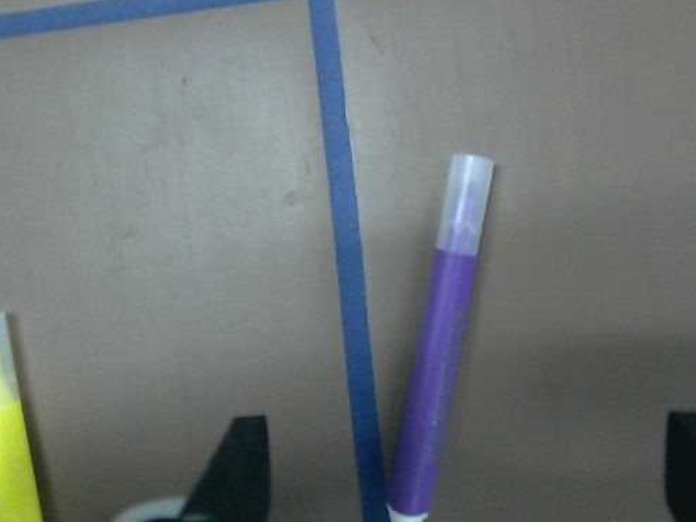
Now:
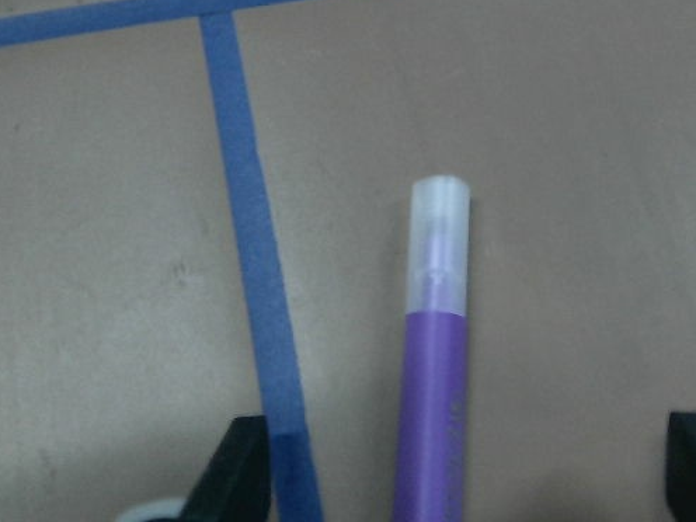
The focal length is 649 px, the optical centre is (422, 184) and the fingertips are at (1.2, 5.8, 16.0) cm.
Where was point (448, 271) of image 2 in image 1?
[467, 225]
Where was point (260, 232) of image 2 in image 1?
[344, 174]
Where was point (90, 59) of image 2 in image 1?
[231, 29]
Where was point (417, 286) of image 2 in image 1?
[444, 232]
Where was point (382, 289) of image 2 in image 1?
[424, 224]
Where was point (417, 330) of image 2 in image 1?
[440, 262]
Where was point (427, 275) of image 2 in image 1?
[451, 226]
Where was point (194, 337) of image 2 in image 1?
[299, 244]
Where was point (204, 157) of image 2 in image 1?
[308, 114]
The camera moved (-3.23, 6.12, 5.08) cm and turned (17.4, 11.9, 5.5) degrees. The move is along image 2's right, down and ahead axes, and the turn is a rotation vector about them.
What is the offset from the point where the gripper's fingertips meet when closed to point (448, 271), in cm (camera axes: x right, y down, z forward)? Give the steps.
Match in image 1: (467, 225)
Lens distortion: small
With the camera's turn undone = (467, 225) rotated by (-17.4, -11.9, -5.5) degrees = (343, 437)
Parallax in y = 437 - 271 = 166 px
Pixels from centre = 437 - 184 = 253 px
Depth = (focal length * move down - pixels from centre * move ahead) / parallax = (649 * 6.12 - 253 * 5.08) / 166 = (3971.88 - 1285.24) / 166 = 2686.64 / 166 = 16.2 cm
Right of the camera = (x - centre x) * depth / focal length = (448 - 422) * 16.2 / 649 = 0.6 cm
Down from the camera = (y - centre y) * depth / focal length = (271 - 184) * 16.2 / 649 = 2.2 cm
Offset = (right, down, depth) - fingertips = (0.6, 2.2, 16.2) - (1.2, 5.8, 16.0) = (-0.6, -3.6, 0.2) cm
Is that point where the fingertips would close? no
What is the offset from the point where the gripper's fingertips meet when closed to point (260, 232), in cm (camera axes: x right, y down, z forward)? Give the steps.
Match in image 1: (344, 174)
Lens distortion: small
With the camera's turn undone = (344, 174) rotated by (-17.4, -11.9, -5.5) degrees = (203, 397)
Parallax in y = 397 - 232 = 165 px
Pixels from centre = 397 - 184 = 213 px
Depth = (focal length * move down - pixels from centre * move ahead) / parallax = (649 * 6.12 - 213 * 5.08) / 165 = (3971.88 - 1082.04) / 165 = 2889.84 / 165 = 17.5 cm
Right of the camera = (x - centre x) * depth / focal length = (260 - 422) * 17.5 / 649 = -4.4 cm
Down from the camera = (y - centre y) * depth / focal length = (232 - 184) * 17.5 / 649 = 1.3 cm
Offset = (right, down, depth) - fingertips = (-4.4, 1.3, 17.5) - (1.2, 5.8, 16.0) = (-5.6, -4.5, 1.5) cm
Is that point where the fingertips would close? no
